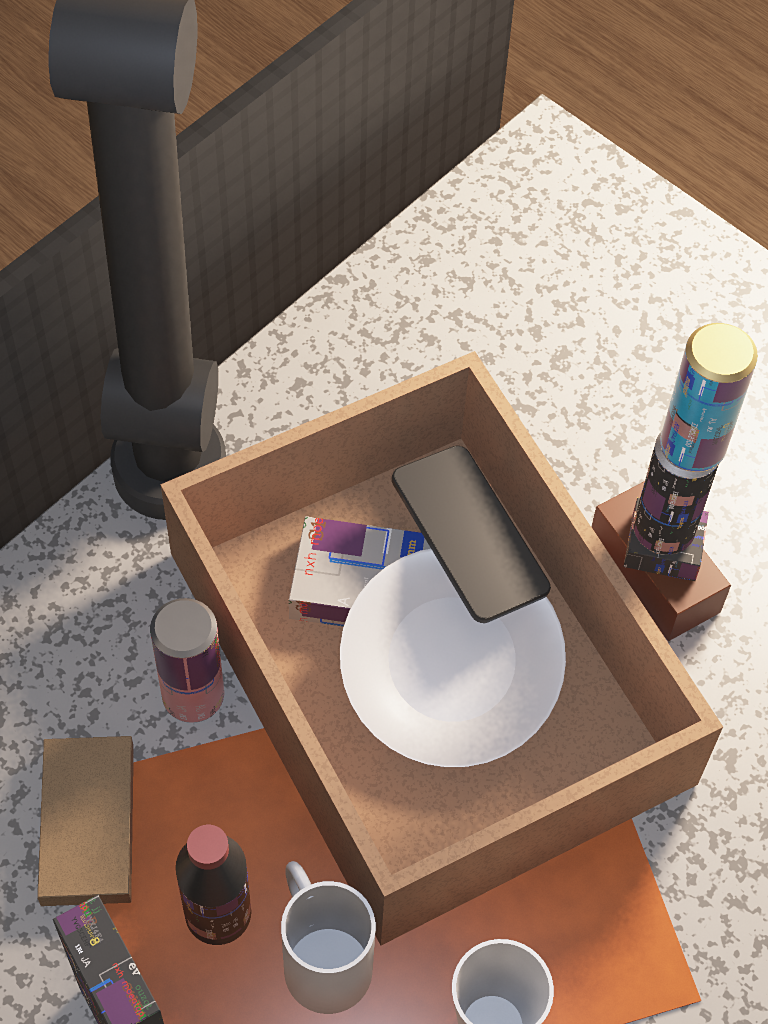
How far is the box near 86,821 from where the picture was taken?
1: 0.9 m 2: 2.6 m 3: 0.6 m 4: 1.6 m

4

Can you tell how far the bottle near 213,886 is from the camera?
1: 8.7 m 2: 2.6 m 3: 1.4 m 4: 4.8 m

3

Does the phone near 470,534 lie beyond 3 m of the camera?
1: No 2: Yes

1

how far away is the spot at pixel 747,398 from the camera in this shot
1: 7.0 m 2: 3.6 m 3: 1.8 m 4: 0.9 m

3

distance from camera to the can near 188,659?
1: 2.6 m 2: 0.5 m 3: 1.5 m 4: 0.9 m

3

